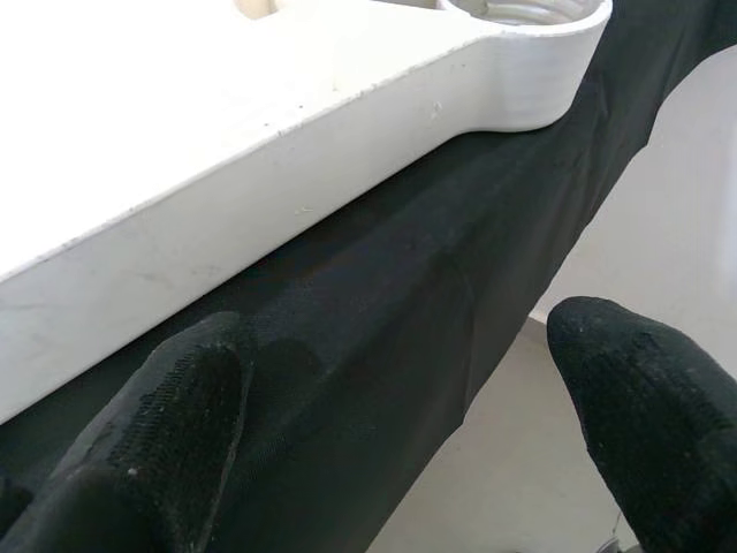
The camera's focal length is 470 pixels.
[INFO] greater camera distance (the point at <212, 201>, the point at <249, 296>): The point at <249, 296>.
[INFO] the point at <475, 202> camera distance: 16 cm.
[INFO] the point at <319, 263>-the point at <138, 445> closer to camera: The point at <138, 445>.
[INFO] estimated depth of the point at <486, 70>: 15 cm.
